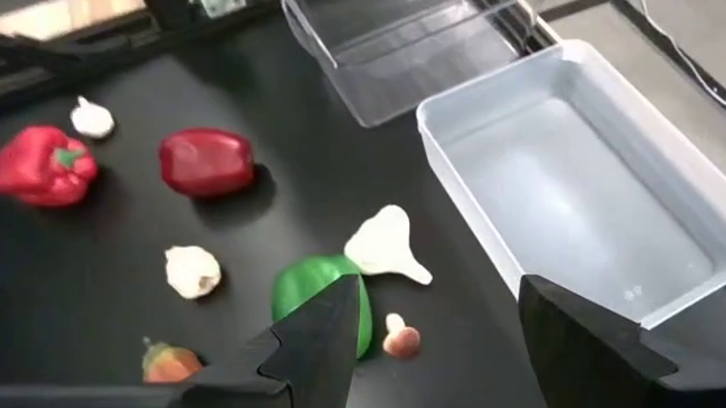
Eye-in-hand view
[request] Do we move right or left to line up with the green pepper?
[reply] Left
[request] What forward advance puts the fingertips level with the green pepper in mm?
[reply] 185 mm
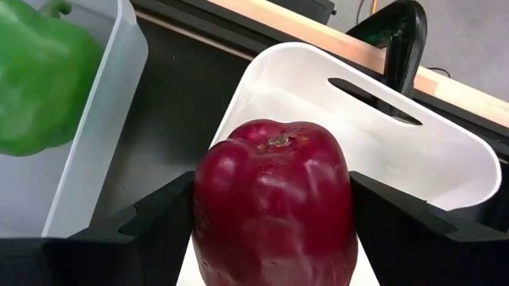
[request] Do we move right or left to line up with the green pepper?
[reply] Left
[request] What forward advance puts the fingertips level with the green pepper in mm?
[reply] 30 mm
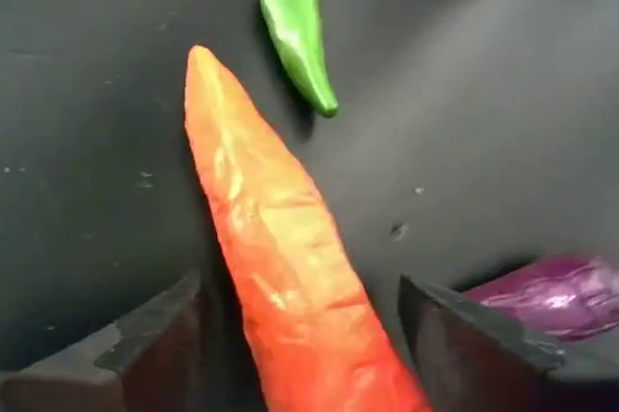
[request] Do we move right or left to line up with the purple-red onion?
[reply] Right
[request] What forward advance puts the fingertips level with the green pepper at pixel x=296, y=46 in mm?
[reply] 17 mm
